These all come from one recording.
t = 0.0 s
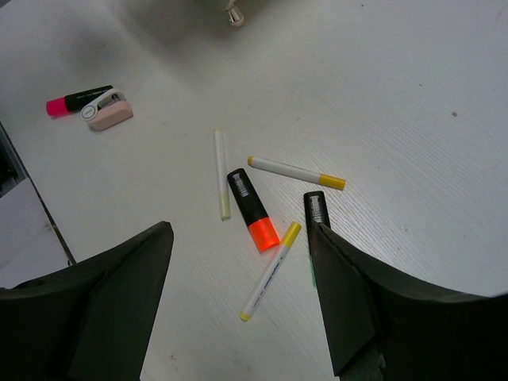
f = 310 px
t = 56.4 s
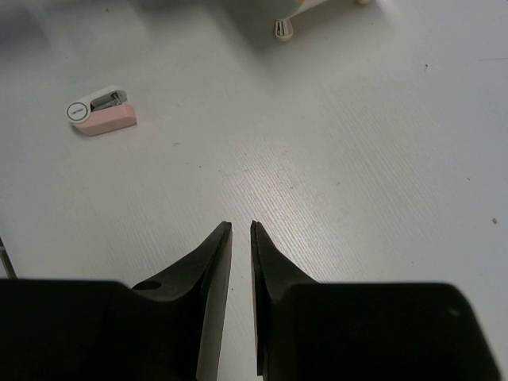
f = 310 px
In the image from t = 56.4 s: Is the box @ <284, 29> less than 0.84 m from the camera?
yes

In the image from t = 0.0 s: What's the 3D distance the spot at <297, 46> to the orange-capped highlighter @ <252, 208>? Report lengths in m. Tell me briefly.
Straight line: 0.249 m.

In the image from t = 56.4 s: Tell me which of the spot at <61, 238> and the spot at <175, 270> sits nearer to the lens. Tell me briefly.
The spot at <175, 270> is nearer.

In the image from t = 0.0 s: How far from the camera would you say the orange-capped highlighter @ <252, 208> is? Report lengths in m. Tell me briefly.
0.366 m from the camera.

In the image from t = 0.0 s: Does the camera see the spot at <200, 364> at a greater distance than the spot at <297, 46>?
no

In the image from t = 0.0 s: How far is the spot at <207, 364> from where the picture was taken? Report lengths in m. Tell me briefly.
Around 0.337 m.

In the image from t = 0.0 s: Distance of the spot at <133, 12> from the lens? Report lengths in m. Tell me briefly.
0.520 m, roughly.

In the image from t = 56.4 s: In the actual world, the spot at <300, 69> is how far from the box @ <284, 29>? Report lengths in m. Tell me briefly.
Straight line: 0.054 m.

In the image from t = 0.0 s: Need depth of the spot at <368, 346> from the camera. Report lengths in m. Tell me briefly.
I'd say 0.078 m.

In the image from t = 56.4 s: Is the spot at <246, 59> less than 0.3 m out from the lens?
no

